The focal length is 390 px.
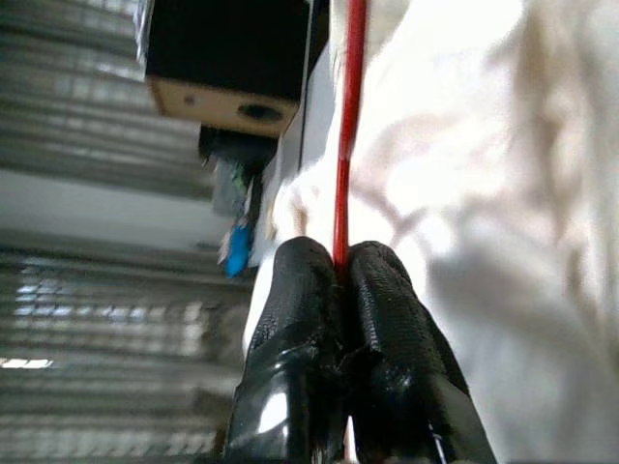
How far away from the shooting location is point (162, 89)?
851 millimetres

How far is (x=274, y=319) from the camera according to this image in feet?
0.214

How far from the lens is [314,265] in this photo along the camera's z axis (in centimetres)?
7.5

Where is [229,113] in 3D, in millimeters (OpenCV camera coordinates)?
(-194, -277, 931)

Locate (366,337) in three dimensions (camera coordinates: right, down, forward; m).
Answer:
(0.009, 0.018, 0.064)

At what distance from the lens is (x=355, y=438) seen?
0.064m

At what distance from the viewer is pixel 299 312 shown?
6.3cm

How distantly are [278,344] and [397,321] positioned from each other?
2.0cm

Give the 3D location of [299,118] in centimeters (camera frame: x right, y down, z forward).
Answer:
(-2.5, -25.6, 90.0)

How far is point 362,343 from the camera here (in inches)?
2.52

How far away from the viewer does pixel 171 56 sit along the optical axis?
2.704 feet

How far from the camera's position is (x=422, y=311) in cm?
6.8

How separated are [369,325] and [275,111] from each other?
2.959ft

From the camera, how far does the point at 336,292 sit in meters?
0.072
